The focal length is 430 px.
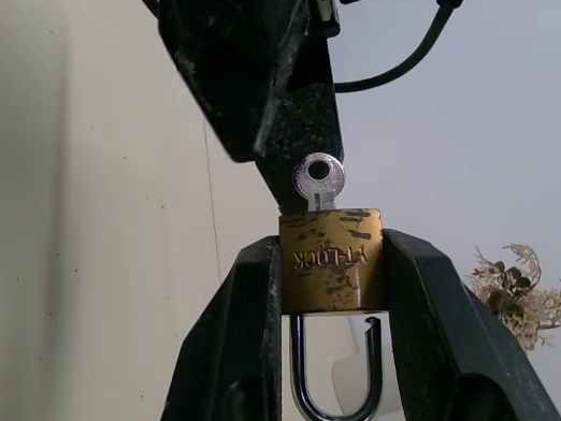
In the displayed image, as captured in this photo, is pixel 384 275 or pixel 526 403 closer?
pixel 526 403

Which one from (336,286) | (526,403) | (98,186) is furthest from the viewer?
(98,186)

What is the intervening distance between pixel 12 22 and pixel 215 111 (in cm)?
20.7

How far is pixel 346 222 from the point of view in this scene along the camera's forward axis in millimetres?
94

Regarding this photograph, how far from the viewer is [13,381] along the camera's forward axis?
0.15 meters

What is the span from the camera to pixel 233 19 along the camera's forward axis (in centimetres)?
6.2

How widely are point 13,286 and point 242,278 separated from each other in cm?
12.7

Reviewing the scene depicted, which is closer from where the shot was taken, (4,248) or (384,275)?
(384,275)

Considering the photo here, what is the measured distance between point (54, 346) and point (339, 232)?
0.446 ft

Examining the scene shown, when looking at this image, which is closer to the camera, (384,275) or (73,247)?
(384,275)

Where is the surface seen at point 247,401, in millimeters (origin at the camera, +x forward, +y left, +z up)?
(61, 5, -28)

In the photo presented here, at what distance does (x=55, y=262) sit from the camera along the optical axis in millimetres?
184

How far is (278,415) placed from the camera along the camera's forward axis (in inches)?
2.87

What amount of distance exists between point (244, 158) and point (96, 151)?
192mm

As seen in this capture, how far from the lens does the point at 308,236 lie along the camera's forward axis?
0.311ft

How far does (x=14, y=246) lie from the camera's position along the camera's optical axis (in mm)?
168

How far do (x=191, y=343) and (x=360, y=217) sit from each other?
0.05 metres

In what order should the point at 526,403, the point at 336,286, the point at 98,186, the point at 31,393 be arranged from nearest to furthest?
1. the point at 526,403
2. the point at 336,286
3. the point at 31,393
4. the point at 98,186

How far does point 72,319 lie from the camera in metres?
0.18

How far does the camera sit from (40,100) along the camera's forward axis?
0.697ft

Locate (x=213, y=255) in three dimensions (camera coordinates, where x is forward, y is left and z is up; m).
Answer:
(0.324, 0.051, -0.034)

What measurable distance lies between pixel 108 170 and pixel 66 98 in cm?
4.4

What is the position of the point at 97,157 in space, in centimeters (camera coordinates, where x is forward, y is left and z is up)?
(23.7, 10.2, 3.0)
